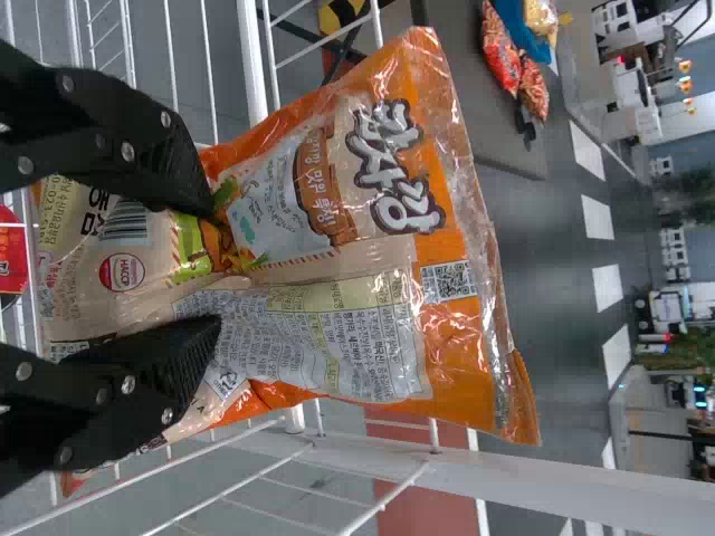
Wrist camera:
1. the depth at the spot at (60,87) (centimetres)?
11.2 centimetres.
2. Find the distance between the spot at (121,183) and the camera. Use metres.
0.142 metres.
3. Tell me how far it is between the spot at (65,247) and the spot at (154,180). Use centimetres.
4.7 centimetres.
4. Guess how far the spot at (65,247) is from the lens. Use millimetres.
161 millimetres.
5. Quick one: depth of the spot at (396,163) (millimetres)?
158 millimetres.
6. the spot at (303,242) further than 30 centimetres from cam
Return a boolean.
False
